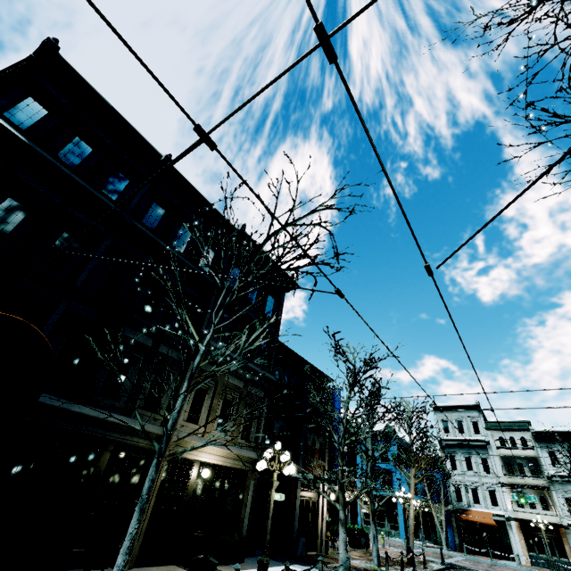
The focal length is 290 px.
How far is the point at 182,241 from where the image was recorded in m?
13.8

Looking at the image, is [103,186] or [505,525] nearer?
[103,186]

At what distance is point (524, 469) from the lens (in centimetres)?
2991

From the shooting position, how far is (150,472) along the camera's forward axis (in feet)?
21.5

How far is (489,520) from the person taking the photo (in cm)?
2797

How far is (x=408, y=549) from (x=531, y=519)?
21.3 m

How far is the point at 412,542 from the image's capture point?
1817cm

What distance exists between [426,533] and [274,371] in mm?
31794

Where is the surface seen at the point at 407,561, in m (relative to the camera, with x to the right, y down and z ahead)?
(7.00, 15.87, 16.41)

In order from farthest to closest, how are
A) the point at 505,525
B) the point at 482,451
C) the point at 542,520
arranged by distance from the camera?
1. the point at 482,451
2. the point at 505,525
3. the point at 542,520

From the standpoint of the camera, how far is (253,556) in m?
12.5

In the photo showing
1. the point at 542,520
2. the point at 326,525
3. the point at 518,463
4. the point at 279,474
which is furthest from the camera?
the point at 518,463

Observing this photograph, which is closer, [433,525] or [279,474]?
[279,474]

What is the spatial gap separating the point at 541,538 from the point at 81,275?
42508 millimetres

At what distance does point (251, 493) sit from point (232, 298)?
9616 millimetres

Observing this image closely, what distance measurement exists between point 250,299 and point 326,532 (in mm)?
13912

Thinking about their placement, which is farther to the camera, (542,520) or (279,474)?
(542,520)

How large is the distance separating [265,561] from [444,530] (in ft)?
102

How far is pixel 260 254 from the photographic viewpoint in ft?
28.2

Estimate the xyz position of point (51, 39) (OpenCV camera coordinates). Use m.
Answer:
(-8.33, -8.74, 10.16)

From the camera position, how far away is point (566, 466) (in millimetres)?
27078

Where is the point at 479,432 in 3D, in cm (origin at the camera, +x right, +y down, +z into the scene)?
(2275, 1721, 3347)

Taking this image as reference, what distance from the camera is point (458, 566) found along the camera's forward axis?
1928 cm
